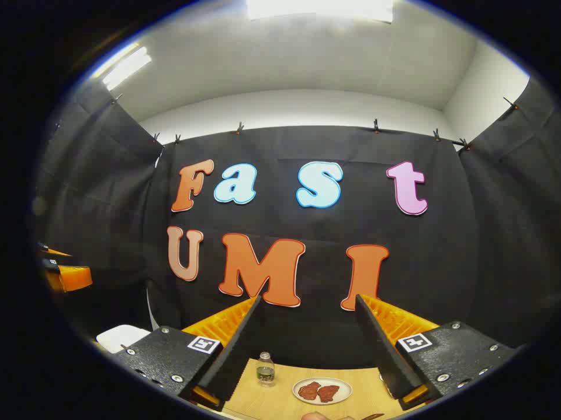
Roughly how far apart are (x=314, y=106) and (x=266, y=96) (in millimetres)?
574

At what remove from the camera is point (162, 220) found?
790mm

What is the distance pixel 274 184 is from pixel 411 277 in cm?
68.7

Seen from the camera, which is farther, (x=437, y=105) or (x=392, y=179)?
(x=437, y=105)

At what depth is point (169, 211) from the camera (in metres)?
0.803

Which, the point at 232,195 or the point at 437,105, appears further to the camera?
the point at 437,105

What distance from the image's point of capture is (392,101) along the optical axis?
1486mm

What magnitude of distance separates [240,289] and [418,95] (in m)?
2.656

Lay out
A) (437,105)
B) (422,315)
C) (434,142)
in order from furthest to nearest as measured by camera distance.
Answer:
(437,105) > (434,142) > (422,315)

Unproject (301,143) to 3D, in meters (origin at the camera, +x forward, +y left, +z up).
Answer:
(0.806, -0.087, 0.347)

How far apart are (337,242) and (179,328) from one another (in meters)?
1.051

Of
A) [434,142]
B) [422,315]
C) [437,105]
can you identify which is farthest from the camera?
[437,105]

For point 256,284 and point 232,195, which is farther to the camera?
point 232,195

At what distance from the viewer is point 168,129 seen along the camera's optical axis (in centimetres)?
183.2

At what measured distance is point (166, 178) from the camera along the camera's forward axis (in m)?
0.834

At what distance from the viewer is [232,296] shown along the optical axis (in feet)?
2.248

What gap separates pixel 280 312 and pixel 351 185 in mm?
627

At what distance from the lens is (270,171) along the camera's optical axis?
78.5 cm

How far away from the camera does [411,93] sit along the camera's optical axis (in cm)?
133.0

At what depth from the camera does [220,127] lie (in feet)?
5.489

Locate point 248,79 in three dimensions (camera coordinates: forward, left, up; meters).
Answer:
(1.607, 0.452, 1.695)

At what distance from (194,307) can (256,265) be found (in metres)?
0.455

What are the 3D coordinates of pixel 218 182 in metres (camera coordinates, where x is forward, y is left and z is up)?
(0.804, 0.284, 0.138)
